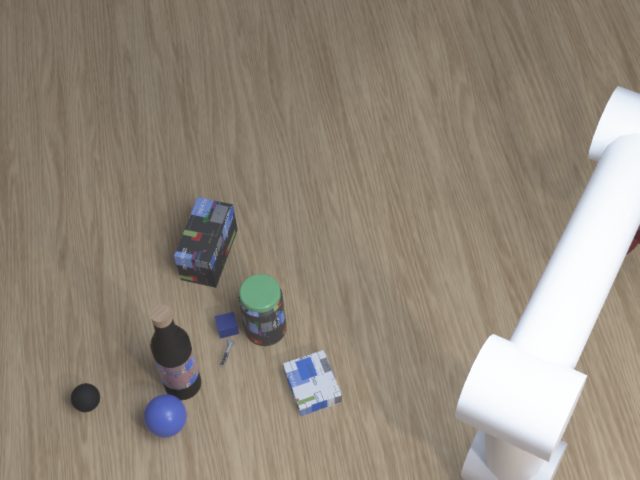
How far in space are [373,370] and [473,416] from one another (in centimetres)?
62.0

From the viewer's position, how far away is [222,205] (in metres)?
1.927

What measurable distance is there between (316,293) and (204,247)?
203 mm

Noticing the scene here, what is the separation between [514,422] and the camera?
1198 millimetres

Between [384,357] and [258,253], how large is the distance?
0.961 feet

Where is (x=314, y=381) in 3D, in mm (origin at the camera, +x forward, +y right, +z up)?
(1798, -9, -222)

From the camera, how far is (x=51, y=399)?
1.832 metres

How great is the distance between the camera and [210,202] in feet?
6.337

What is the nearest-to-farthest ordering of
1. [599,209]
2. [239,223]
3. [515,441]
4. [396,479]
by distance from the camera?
1. [515,441]
2. [599,209]
3. [396,479]
4. [239,223]

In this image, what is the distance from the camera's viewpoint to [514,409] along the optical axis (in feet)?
3.919

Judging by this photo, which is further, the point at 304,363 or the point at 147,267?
the point at 147,267

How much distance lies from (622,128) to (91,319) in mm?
940

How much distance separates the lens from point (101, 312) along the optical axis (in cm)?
191.5

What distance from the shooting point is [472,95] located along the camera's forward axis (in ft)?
7.012

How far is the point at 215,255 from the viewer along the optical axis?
188.5 centimetres

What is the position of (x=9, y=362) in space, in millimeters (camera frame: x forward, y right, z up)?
(1871, -508, -200)

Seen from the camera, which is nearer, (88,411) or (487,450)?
(487,450)
